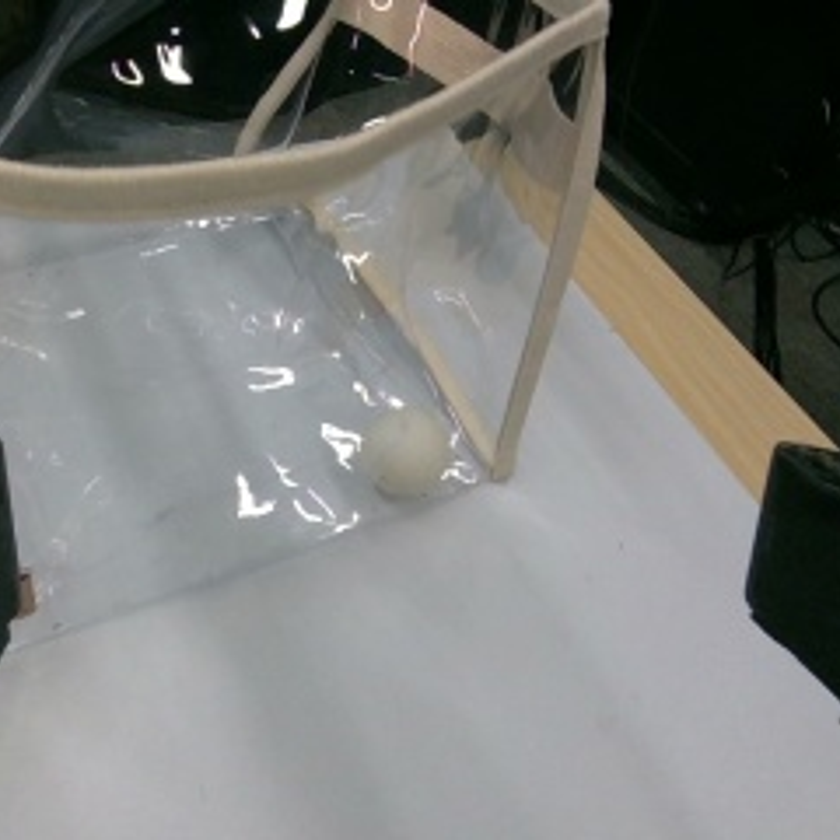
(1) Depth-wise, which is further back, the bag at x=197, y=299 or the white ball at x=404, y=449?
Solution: The bag
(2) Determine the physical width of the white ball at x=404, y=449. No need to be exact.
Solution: 4 centimetres
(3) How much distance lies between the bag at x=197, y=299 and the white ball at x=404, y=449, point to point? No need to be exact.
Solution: 14 centimetres
